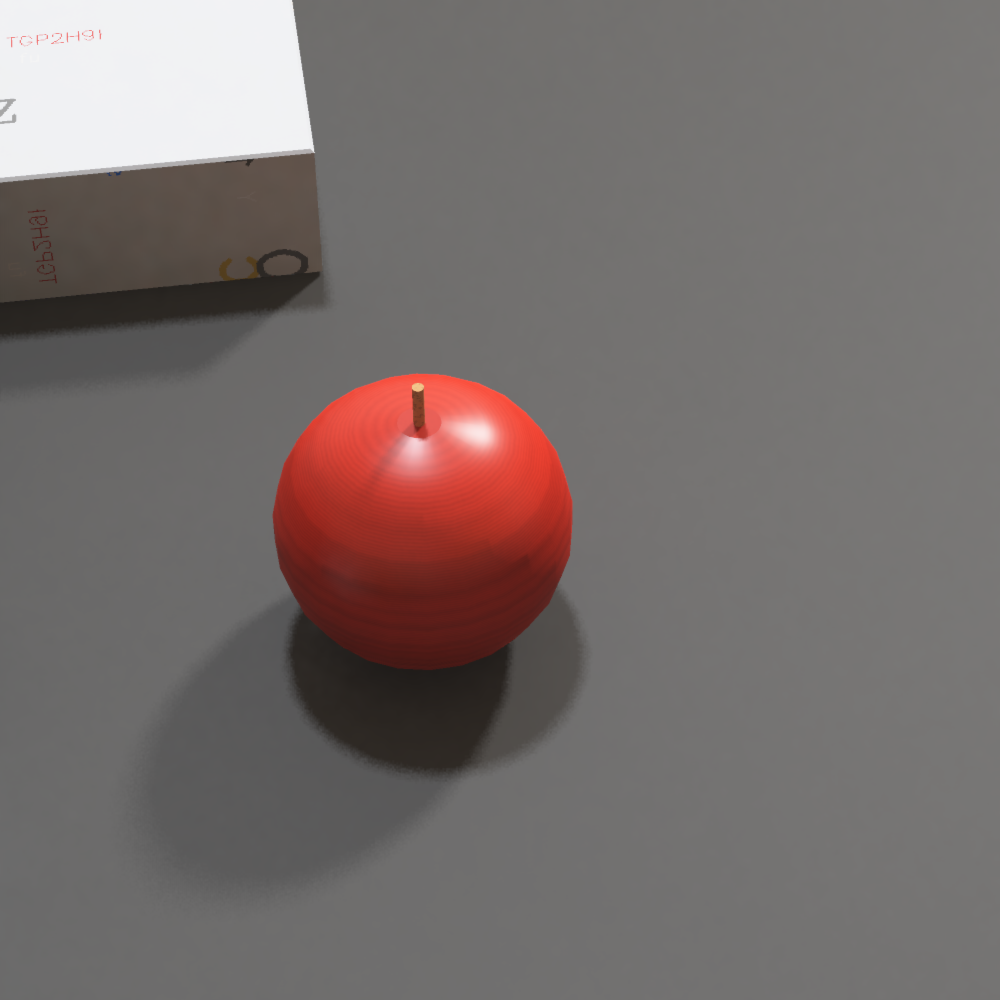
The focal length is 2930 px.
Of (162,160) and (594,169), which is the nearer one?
(162,160)

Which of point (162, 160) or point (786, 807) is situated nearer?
point (786, 807)

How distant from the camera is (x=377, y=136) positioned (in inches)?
30.31

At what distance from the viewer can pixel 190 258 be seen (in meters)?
0.72

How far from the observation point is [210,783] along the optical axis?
0.62 metres

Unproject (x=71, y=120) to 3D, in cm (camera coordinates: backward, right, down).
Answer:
(-71.3, -10.4, -9.2)

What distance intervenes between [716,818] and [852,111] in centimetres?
24.0

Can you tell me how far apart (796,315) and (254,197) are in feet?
0.45

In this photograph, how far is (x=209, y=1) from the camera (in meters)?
0.75

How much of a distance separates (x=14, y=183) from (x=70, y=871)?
0.594ft

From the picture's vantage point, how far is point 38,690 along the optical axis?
2.094ft

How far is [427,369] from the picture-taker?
708 millimetres

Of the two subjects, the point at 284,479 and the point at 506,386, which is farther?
the point at 506,386

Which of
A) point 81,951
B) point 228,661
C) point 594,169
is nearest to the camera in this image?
point 81,951

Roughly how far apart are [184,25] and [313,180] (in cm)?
6.1

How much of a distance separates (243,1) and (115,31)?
3.4cm

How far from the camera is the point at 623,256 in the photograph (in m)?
0.74

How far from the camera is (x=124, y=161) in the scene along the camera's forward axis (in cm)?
70.2

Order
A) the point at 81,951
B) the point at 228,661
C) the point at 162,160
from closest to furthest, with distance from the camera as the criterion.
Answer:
the point at 81,951 → the point at 228,661 → the point at 162,160

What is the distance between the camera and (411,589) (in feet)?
1.98

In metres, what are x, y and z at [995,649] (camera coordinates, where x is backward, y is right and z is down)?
(-0.644, 0.109, 0.033)

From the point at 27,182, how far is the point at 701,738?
21.3 cm

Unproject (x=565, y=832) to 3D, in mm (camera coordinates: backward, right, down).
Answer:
(-610, 14, 69)
